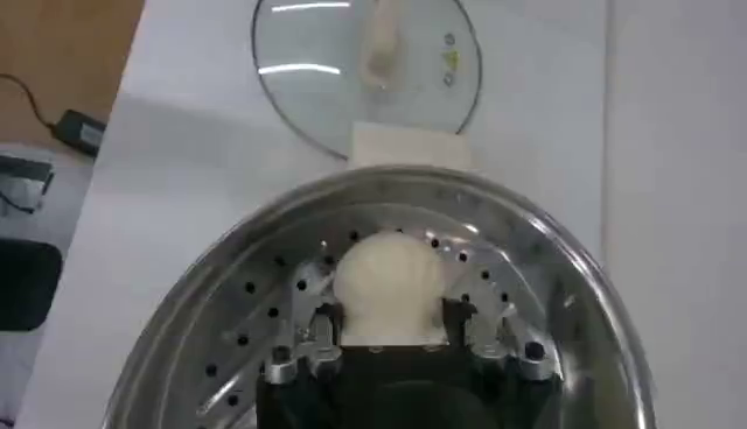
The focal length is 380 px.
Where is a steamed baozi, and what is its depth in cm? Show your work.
Location: (388, 282)
Edges: (333, 288), (445, 288)
Size in pixels = 445 - 333 = 112 px
Real size ≈ 6.4 cm
Distance from the camera = focal length × real size / size in pixels = 380 × 6.4 / 112 = 21.7 cm
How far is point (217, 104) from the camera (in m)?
0.419
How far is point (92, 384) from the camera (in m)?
0.345
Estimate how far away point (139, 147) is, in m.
0.393
